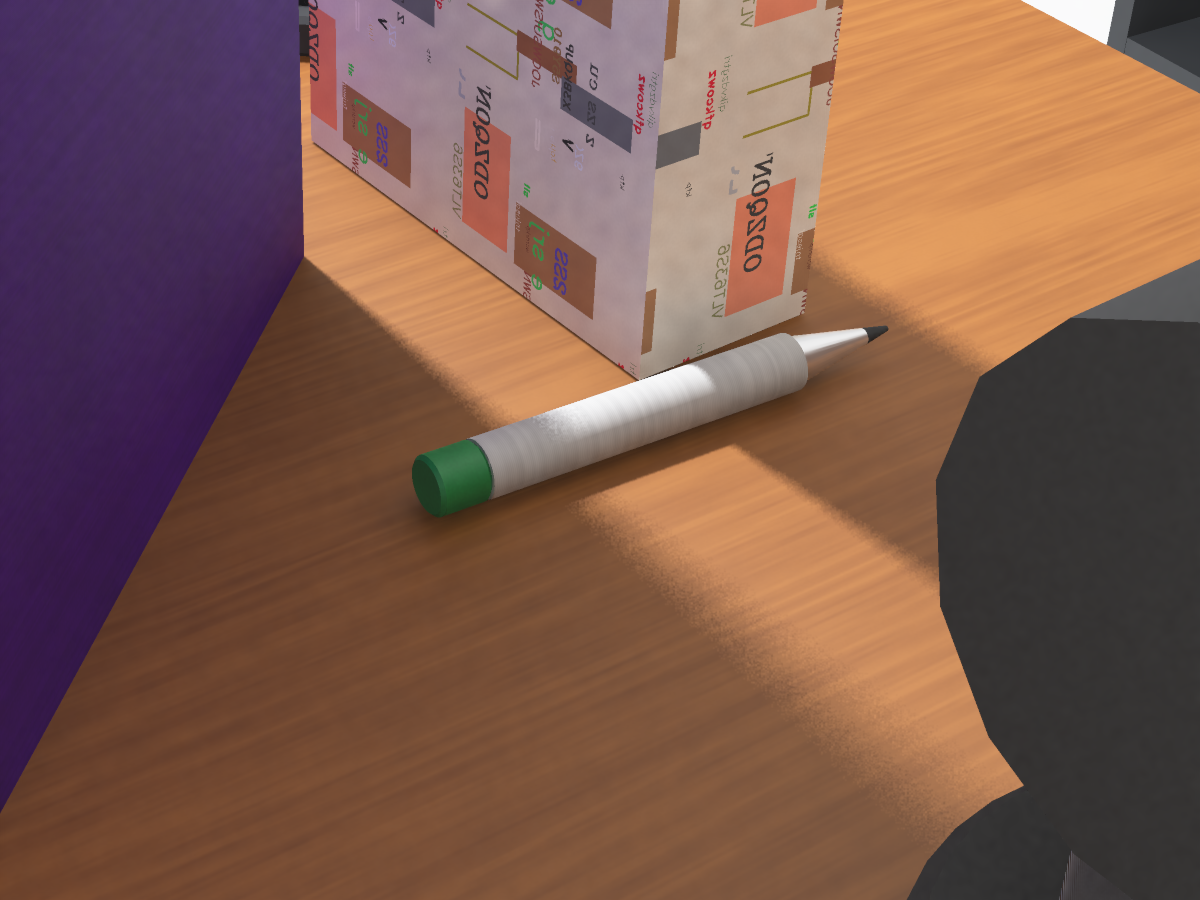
| depth of the marker located at (x=625, y=418) (centimetres) | 56.8 |
| sensor-to-point at (x=830, y=158) distance (centimetres) | 71.0 |
| nearest pick (the point at (x=304, y=36), the point at (x=501, y=852)) | point at (x=501, y=852) |
| the point at (x=302, y=42) distance to camera (centimetres) | 74.2 |
| nearer the camera, the point at (x=658, y=165) or the point at (x=78, y=297) | point at (x=78, y=297) |
| viewer distance to the point at (x=648, y=374) (centimetres) | 60.6 |
